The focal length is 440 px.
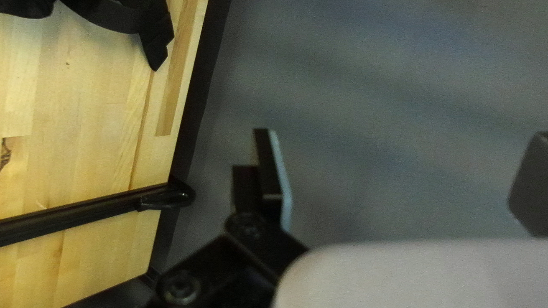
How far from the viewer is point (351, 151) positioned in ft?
2.03

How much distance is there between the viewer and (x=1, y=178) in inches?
15.98

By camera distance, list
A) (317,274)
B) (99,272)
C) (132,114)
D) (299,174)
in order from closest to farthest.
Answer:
(317,274)
(132,114)
(99,272)
(299,174)

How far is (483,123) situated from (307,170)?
229mm

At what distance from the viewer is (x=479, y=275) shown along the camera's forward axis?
87mm

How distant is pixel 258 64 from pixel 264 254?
599 millimetres

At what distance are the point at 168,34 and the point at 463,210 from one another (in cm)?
40.4

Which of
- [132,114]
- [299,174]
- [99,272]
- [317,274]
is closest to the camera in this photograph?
[317,274]

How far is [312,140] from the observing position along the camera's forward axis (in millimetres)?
646

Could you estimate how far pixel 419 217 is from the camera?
58.3 cm

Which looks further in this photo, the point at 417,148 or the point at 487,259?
the point at 417,148

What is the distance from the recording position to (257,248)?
0.11 m

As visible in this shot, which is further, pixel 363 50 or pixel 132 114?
pixel 363 50

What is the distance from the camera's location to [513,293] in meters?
0.08

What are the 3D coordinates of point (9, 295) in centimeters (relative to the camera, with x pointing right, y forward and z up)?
(-29.9, 47.0, -16.2)

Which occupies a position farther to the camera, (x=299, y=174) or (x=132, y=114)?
(x=299, y=174)

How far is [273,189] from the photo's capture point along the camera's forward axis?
12.6 centimetres

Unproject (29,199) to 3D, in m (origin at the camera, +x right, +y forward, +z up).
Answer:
(-0.261, 0.442, -0.050)

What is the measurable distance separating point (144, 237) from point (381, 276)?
1.913ft

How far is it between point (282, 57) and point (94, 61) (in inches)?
11.86

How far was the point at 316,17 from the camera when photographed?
63.2 cm

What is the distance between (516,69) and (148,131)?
43.4 cm

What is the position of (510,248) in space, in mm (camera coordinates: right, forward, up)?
(47, 96, -19)
